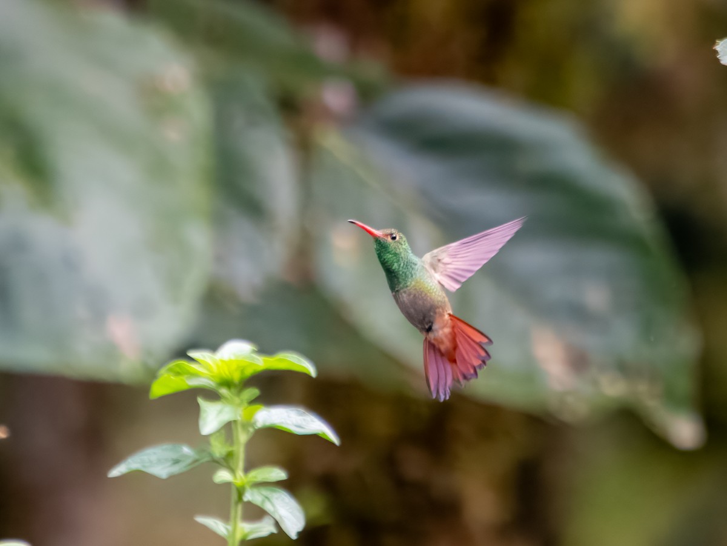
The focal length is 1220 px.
Operator: How far does the camera sit from the hummingbird at (432,301)?
Options: 58.3 cm | 101.8 cm
Robot: 58.3 cm
Operator: What does the small green leaf at (161,461) measure lengthwise?
Options: 1.1 cm | 4.8 cm | 1.8 cm | 2.9 cm
Robot: 4.8 cm
Operator: Taking depth into account, what's the distance between the small green leaf at (161,461) and the hummingbird at (432,301)?
Options: 7.9 cm | 29.0 cm | 15.1 cm | 55.6 cm
Robot: 15.1 cm
